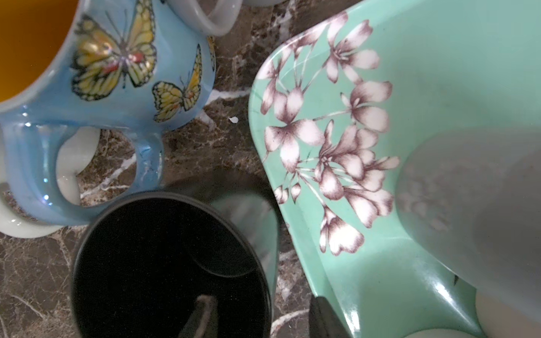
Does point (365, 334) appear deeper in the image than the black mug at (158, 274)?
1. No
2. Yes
2

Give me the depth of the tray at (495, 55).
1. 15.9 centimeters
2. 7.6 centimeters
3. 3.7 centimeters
1

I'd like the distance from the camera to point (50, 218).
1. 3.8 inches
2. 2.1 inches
1

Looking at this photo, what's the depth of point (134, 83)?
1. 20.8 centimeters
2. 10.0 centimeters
2

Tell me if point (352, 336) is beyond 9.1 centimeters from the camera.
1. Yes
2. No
1

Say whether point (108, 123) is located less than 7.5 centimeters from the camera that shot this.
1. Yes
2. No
2

